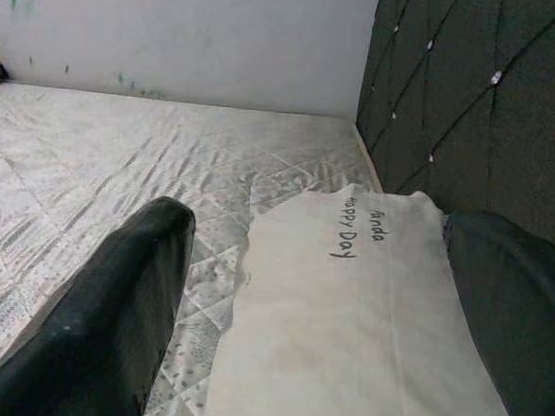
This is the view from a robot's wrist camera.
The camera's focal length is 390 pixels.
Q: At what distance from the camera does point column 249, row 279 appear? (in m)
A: 0.498 m
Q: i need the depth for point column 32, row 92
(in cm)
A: 131.0 cm
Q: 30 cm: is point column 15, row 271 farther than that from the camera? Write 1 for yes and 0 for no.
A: 1
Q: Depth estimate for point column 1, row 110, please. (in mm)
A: 1162 mm
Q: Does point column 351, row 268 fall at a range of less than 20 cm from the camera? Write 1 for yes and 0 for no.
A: 0
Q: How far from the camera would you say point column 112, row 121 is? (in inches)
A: 45.6 in
